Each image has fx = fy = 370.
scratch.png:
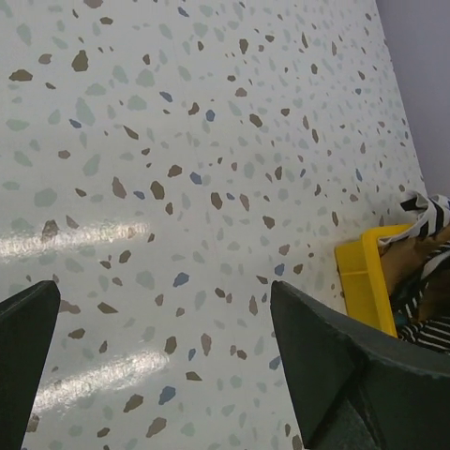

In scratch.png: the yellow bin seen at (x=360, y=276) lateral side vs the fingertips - Right
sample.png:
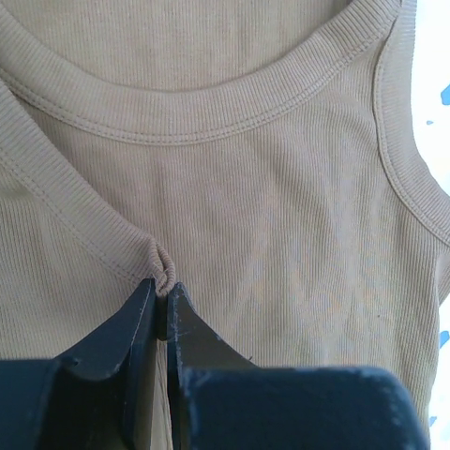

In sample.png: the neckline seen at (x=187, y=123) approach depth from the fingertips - 0.07 m
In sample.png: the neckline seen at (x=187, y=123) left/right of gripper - Right
